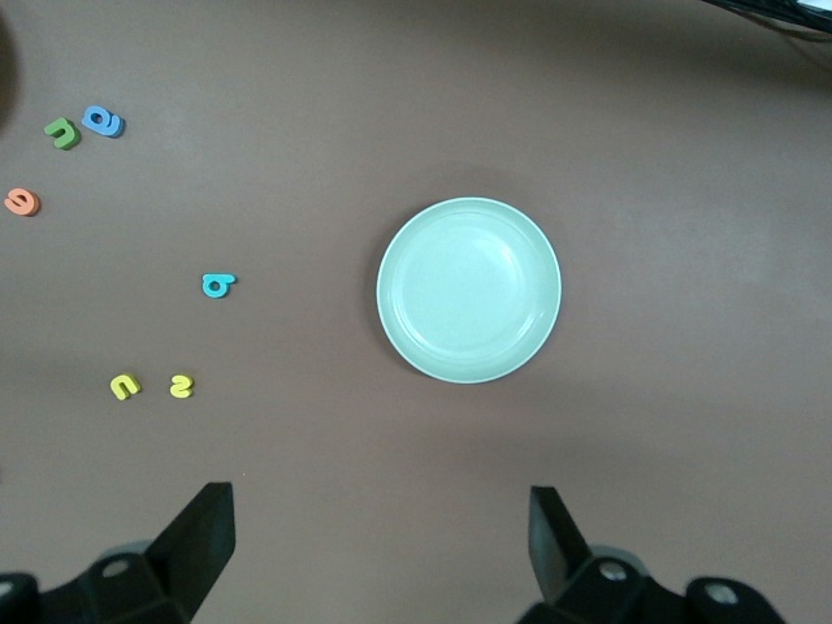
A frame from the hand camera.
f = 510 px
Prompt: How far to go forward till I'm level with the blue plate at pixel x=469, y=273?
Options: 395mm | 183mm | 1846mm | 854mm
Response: 395mm

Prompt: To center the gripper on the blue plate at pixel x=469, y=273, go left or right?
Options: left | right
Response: right

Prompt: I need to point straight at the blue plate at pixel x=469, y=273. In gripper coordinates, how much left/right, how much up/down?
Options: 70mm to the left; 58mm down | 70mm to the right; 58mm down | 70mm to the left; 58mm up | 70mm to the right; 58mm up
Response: 70mm to the right; 58mm up

